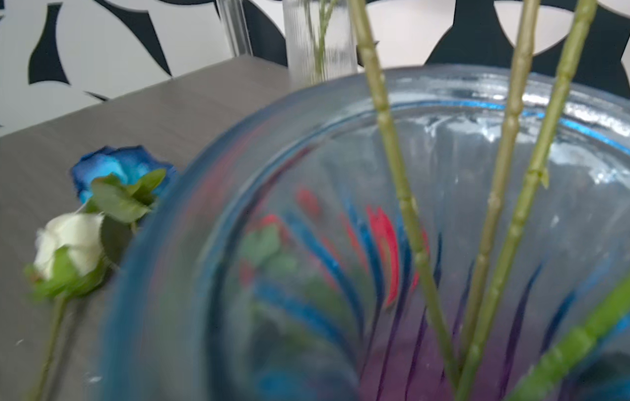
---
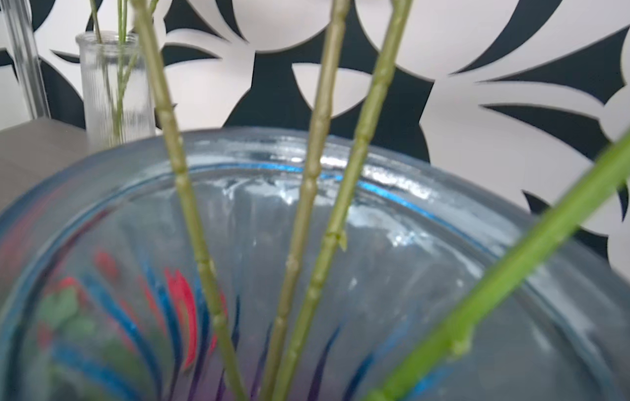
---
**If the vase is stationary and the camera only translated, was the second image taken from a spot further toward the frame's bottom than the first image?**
No

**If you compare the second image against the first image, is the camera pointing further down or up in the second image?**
Up

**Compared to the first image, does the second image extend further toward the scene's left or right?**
Right

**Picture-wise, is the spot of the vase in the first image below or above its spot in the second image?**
Above

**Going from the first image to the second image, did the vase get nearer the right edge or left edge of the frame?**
Left edge

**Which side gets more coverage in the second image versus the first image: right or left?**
Right

